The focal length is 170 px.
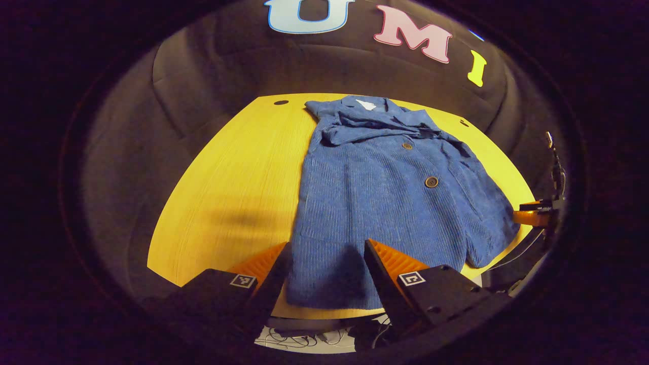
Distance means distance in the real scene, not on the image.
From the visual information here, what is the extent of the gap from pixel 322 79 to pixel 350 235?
0.64 m

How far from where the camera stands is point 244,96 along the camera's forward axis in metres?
0.53

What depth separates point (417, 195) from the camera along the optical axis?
0.21 metres

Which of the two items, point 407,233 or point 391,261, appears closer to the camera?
point 391,261

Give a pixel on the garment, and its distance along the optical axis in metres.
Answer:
(385, 197), 0.213 metres

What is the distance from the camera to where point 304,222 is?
0.18 metres

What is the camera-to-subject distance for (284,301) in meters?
0.12

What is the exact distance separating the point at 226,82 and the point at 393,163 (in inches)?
27.62

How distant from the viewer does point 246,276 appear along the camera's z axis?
73 mm

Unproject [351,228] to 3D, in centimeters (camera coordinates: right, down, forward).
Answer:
(3.1, 5.7, 18.2)

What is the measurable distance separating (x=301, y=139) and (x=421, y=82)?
643 millimetres

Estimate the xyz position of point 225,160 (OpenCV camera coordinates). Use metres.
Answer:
(-0.196, -0.056, 0.272)

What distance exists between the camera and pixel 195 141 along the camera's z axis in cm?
51.6

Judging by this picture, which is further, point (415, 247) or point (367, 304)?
point (415, 247)

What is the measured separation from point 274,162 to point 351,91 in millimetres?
539

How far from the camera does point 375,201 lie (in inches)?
8.24

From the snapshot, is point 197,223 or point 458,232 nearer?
point 458,232

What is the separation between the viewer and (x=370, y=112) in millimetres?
357
